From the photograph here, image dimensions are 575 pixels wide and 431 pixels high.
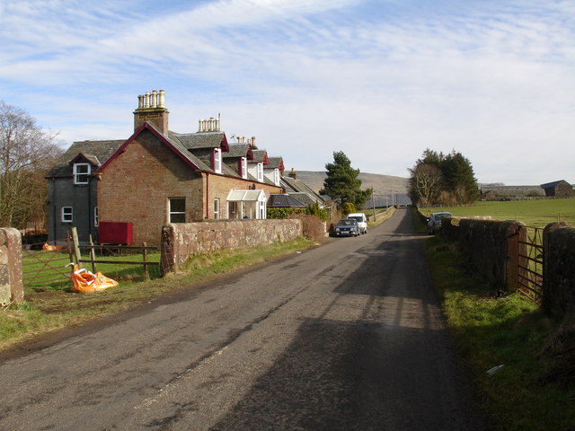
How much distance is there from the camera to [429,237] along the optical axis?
111 feet

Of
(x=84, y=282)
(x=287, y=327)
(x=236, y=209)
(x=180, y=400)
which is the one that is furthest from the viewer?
(x=236, y=209)

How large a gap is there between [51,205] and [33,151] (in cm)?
1288

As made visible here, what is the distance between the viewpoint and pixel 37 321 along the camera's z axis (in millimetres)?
8375

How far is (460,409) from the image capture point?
464cm

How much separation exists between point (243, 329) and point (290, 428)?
3735mm

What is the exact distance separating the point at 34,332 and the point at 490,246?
9.99 meters

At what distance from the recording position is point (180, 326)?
816 centimetres

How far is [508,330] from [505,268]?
121 inches

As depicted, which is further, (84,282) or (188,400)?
(84,282)

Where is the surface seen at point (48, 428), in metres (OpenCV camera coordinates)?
(-2.20, 1.96, 4.23)

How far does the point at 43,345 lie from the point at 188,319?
248 centimetres

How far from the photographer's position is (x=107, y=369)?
19.2 feet

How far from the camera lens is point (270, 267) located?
17.3 metres

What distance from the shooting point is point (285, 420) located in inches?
171

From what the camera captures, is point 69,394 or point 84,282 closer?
point 69,394

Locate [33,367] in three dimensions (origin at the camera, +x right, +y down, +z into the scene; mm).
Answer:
(-3313, 1988, 6012)

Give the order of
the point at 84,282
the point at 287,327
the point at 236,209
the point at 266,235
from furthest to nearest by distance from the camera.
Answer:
the point at 236,209 → the point at 266,235 → the point at 84,282 → the point at 287,327

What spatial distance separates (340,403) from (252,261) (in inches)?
538

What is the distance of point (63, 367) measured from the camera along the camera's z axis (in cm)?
598

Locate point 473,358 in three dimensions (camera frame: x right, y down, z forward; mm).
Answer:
(2493, 1916, 6160)

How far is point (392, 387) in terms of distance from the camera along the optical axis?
5227mm

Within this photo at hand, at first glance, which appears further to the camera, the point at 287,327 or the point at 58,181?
the point at 58,181
